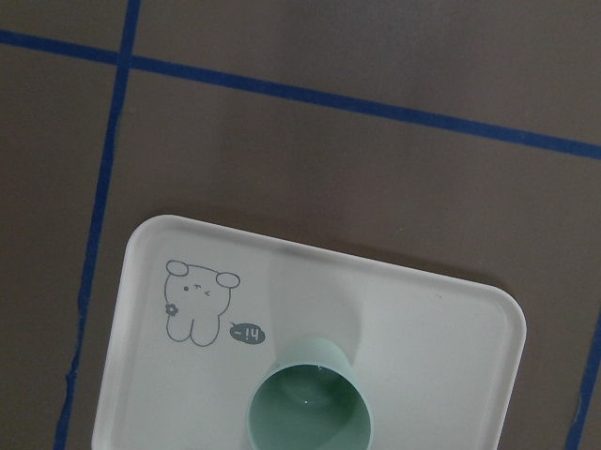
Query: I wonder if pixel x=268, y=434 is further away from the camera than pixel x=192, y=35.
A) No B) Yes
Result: A)
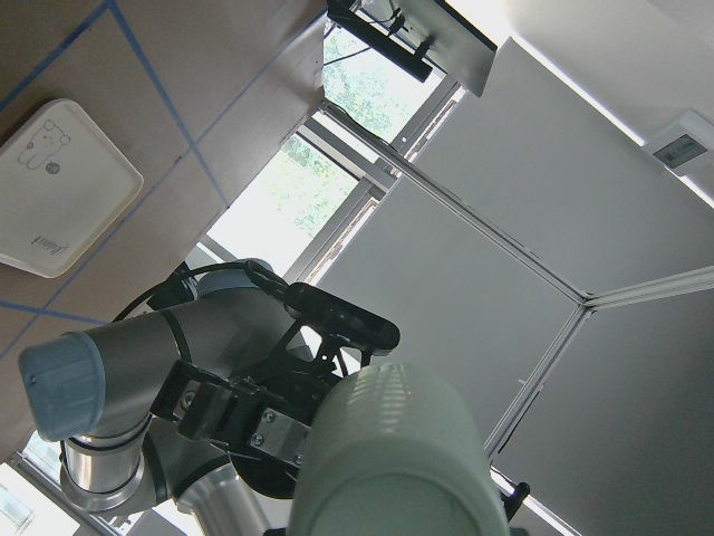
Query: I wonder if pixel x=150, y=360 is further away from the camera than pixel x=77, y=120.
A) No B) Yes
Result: A)
